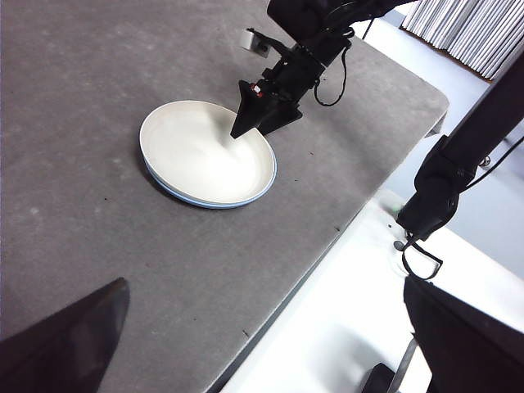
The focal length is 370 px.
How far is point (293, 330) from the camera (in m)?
0.446
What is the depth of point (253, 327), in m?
0.432
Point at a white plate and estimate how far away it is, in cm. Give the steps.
Position in the image: (208, 168)
Endpoints: (143, 123), (269, 186)
Apparent size = √((269 − 143)² + (186 − 123)²) = 141 px
Actual size ≈ 20.3 cm
Depth = focal length × actual size / apparent size = 370 × 20.3 / 141 = 53.3 cm
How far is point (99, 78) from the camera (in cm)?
62.9
